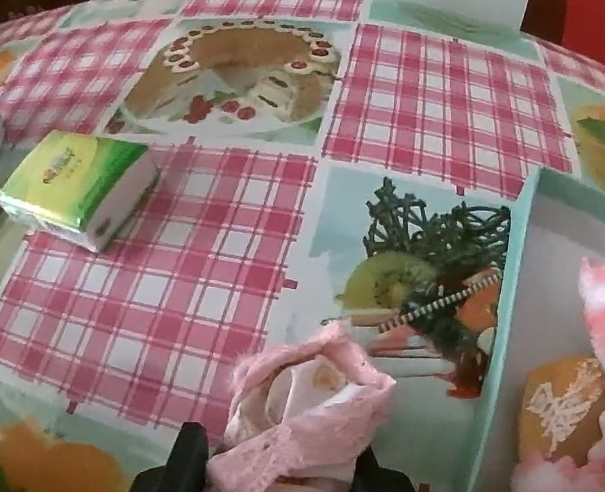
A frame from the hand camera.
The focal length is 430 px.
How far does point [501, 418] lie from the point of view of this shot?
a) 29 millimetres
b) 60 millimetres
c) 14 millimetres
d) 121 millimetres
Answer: d
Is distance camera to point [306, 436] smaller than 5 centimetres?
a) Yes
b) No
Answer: b
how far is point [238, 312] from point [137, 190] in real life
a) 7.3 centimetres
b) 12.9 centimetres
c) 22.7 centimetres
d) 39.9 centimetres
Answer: a
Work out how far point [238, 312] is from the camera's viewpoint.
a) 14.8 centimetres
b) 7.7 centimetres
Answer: a
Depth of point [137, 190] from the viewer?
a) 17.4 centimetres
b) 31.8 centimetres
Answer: a
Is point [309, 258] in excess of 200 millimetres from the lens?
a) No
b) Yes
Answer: a
